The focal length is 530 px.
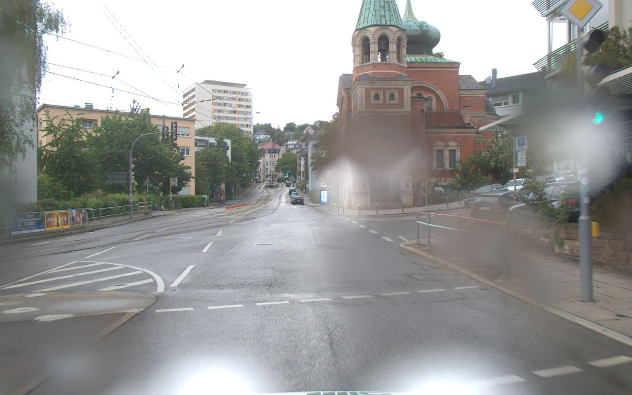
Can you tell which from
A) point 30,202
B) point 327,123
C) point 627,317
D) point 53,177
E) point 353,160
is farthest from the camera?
point 327,123

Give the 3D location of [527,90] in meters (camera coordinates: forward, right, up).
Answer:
(72.49, 28.10, 13.46)

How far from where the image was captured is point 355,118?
4771cm

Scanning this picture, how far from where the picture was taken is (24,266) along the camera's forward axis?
1252 cm

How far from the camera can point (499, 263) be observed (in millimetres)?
11006

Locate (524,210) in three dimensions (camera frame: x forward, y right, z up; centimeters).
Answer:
(1376, 526, -39)

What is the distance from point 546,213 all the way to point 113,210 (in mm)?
34084

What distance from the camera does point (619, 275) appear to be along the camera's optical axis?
911cm

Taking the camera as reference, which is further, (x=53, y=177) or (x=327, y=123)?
(x=327, y=123)

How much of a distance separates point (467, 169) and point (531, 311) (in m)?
39.2

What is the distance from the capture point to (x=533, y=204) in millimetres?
13555

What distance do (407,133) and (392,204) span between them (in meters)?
5.91

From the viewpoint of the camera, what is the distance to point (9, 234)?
24.4 metres

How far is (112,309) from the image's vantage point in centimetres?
693

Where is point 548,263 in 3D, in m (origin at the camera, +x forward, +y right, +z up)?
(10.73, 4.60, -1.34)

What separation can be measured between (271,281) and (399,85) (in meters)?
38.0

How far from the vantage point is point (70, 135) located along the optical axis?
187 feet

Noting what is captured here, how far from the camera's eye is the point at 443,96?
53.9 meters

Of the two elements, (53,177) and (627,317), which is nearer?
(627,317)

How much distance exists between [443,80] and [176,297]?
49725 mm

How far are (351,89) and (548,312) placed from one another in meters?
42.9

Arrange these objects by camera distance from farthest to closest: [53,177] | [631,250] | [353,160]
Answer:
[53,177]
[353,160]
[631,250]

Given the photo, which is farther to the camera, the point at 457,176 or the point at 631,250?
the point at 457,176
